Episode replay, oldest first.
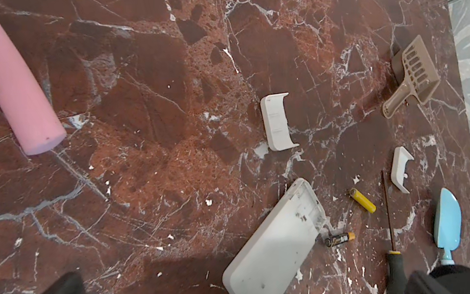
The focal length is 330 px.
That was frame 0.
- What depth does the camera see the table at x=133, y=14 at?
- The scene depth at the table at x=133, y=14 is 274 millimeters.
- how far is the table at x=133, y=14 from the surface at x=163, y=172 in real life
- The segment joining the surface at x=163, y=172 and the table at x=133, y=14 has a length of 127 millimeters.
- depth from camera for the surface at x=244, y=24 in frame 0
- The z-distance from the camera to the surface at x=244, y=24 in frame 0 is 345 millimeters.
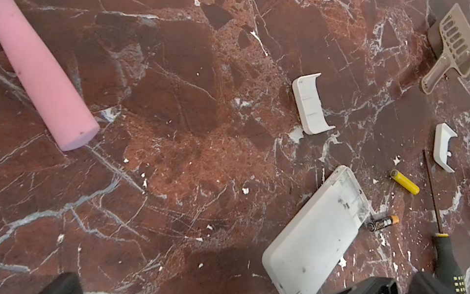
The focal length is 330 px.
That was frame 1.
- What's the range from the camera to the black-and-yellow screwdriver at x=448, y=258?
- The depth of the black-and-yellow screwdriver at x=448, y=258 is 398 millimeters.
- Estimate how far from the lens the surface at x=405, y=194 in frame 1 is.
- The distance between the lens and the surface at x=405, y=194 in frame 1 is 399 millimeters.
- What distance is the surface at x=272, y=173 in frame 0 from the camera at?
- The scene depth at the surface at x=272, y=173 in frame 0 is 346 millimeters.
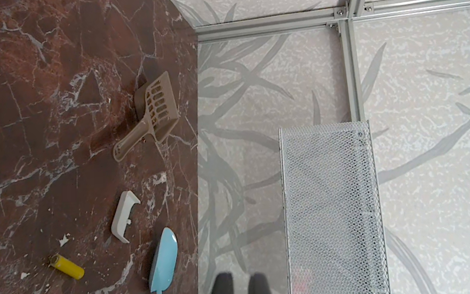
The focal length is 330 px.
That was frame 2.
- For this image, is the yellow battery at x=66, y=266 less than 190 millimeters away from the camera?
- No.
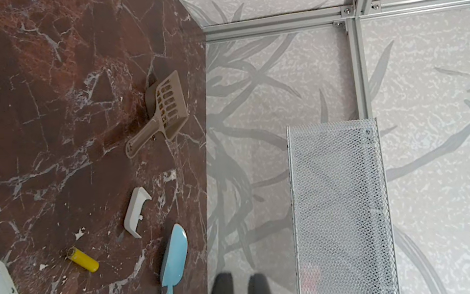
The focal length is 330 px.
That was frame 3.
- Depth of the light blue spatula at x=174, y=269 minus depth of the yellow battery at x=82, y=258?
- The additional distance from the camera to the light blue spatula at x=174, y=269, beyond the yellow battery at x=82, y=258, is 196 millimeters.
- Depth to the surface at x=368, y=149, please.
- The scene depth at the surface at x=368, y=149 is 690 millimeters.
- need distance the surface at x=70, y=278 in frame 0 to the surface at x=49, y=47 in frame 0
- From the surface at x=70, y=278 in frame 0 to the surface at x=49, y=47 in frame 0 it is 193 millimeters.
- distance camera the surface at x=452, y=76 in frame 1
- Relative to the camera, the surface at x=452, y=76 in frame 1 sits at a depth of 502 millimeters.
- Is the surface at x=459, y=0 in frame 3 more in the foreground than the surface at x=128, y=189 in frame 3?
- No.
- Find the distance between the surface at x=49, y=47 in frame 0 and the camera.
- The estimated depth of the surface at x=49, y=47 in frame 0 from the camera is 235 millimeters.
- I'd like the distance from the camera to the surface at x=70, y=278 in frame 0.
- The camera's distance to the surface at x=70, y=278 in frame 0 comes out to 97 millimeters.
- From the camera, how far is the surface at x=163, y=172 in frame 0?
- Relative to the camera, the surface at x=163, y=172 in frame 0 sits at a depth of 277 millimeters.
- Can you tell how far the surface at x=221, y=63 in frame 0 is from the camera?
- The camera sees the surface at x=221, y=63 in frame 0 at a depth of 322 millimeters.
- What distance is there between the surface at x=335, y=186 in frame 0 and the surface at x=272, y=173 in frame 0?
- The surface at x=335, y=186 in frame 0 and the surface at x=272, y=173 in frame 0 sit about 99 millimeters from each other.
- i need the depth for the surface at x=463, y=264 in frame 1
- From the lens, the surface at x=463, y=264 in frame 1 is about 442 millimeters away.
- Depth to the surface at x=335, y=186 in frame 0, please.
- The distance between the lens and the surface at x=335, y=186 in frame 0 is 400 millimeters.
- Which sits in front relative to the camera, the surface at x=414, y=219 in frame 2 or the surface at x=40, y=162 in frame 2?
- In the depth comparison of the surface at x=414, y=219 in frame 2 and the surface at x=40, y=162 in frame 2, the closer one is the surface at x=40, y=162 in frame 2.
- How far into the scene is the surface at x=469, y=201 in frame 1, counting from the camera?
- From the lens, the surface at x=469, y=201 in frame 1 is about 473 millimeters away.
